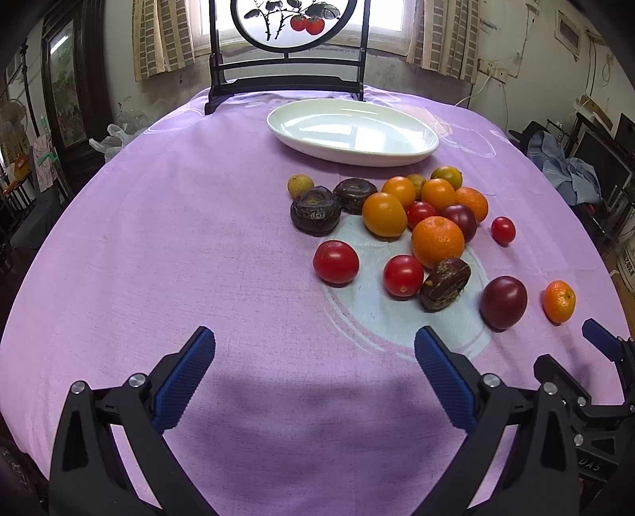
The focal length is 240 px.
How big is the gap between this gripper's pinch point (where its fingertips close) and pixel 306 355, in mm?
27

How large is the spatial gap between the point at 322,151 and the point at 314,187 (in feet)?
0.200

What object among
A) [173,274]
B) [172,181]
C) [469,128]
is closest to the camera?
[173,274]

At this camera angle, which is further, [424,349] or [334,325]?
[334,325]

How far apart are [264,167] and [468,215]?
0.227 m

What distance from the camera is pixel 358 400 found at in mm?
125

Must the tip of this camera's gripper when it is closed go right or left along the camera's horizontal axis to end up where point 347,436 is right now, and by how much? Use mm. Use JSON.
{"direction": "right", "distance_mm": 19}

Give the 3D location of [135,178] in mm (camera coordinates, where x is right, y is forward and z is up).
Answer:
(-251, 262, 116)

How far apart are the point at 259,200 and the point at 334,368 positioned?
172 millimetres

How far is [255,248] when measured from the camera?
19.5 cm

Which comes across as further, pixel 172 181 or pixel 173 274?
pixel 172 181

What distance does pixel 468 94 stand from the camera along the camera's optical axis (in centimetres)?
81.9

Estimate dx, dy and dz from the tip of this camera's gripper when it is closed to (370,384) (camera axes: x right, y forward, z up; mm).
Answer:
(34, 1, -39)

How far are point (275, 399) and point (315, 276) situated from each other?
9.2 cm

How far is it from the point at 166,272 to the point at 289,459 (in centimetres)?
16.6

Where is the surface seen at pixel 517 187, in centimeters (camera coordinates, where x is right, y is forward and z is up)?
(34.3, 29.1, 12.4)

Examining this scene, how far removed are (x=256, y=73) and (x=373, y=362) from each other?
4.125ft

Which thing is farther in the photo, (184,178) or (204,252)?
(184,178)

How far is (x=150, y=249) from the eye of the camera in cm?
19.1

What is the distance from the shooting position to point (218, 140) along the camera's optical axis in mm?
322

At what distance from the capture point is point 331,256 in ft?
0.532

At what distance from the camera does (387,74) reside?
0.860 m

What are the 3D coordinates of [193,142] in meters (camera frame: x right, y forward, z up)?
(-0.192, 0.321, 0.189)

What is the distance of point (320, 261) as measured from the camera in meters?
0.165

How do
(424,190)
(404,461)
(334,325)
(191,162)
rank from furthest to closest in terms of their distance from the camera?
(191,162) > (424,190) > (334,325) > (404,461)

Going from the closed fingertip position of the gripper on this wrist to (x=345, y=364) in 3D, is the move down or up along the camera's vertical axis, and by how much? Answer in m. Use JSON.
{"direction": "down", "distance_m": 0.028}

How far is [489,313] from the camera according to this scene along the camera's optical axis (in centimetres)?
14.6
